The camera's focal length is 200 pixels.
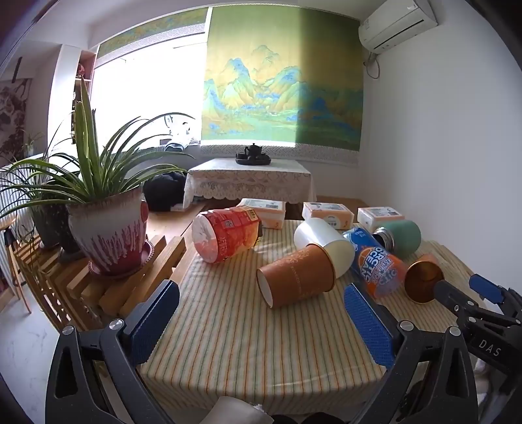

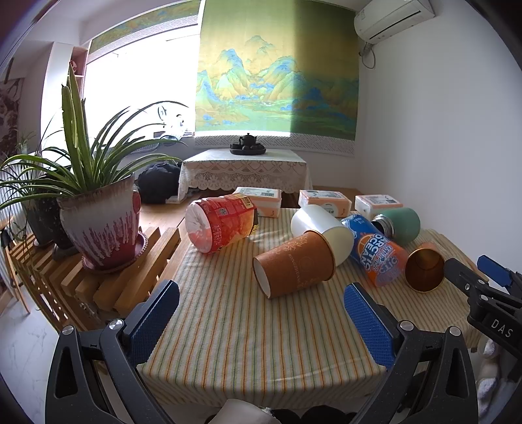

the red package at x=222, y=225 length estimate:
112 millimeters
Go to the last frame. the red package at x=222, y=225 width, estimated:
76 millimeters
